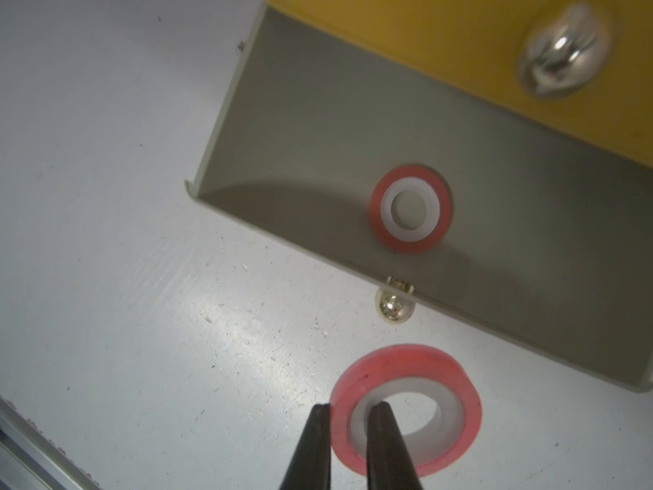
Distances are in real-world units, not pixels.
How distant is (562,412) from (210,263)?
0.965 ft

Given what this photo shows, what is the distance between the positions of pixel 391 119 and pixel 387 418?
0.165 meters

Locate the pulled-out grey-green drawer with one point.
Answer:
(324, 127)

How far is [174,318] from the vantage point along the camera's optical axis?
0.214 metres

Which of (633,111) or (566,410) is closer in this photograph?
(633,111)

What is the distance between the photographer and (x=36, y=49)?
0.223m

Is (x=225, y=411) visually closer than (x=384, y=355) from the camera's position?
No

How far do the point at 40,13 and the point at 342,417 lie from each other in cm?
34.6

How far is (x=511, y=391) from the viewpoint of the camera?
20.8 centimetres

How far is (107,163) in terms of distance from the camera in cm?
21.6

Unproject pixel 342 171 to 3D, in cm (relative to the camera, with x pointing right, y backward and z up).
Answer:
(1.1, -18.5, 4.5)

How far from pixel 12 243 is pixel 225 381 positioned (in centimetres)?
19.9

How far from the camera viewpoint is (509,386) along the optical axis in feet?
0.682

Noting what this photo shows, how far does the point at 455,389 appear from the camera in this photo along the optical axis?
0.088 metres

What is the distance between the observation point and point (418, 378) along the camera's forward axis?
8.4cm

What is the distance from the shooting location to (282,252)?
8.29 inches

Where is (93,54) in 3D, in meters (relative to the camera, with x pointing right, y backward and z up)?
(-0.178, -0.217, 0.136)
